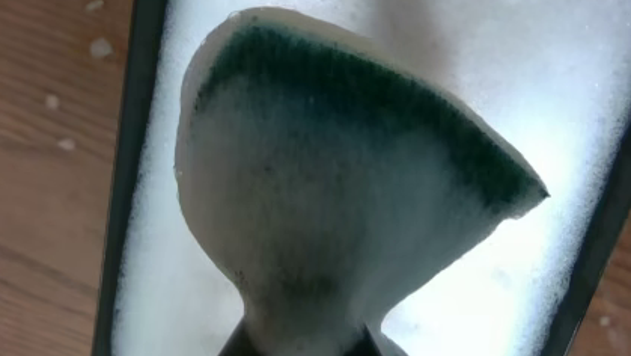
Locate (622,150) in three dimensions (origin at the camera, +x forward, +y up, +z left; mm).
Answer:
(188, 11, -117)

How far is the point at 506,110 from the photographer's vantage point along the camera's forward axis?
18.5cm

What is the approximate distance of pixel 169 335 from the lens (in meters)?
0.235

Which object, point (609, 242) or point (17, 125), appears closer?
point (609, 242)

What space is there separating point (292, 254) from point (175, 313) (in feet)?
0.577

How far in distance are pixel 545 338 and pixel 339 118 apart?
17.9 centimetres

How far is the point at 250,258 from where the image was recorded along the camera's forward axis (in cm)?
7.8

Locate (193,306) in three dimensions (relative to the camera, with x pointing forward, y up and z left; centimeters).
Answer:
(22.9, -6.0, 5.7)

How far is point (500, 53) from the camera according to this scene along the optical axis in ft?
0.593

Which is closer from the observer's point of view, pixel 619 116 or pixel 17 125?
pixel 619 116

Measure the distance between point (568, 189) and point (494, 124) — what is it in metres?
0.037

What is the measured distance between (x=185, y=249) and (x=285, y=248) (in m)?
0.156

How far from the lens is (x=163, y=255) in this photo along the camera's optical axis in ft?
0.732

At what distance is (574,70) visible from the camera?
179 millimetres

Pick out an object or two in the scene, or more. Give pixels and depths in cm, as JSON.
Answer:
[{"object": "sponge", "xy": [333, 183], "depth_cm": 7.7}, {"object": "foam tray", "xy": [137, 183], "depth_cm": 21.8}]

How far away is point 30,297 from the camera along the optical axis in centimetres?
26.7

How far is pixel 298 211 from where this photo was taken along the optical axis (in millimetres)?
76

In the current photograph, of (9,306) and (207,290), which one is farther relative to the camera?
(9,306)
